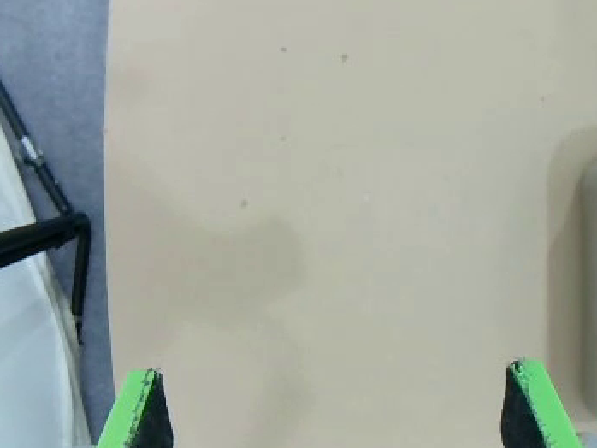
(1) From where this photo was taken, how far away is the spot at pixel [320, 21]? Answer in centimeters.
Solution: about 32.6cm
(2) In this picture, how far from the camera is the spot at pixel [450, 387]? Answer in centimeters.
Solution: about 35.1cm
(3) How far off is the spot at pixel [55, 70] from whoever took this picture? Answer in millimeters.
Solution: about 1201mm
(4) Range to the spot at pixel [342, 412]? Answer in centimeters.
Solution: about 34.9cm
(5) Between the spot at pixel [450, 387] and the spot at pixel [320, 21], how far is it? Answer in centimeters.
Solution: about 22.3cm
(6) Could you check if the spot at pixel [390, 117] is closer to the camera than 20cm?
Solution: no
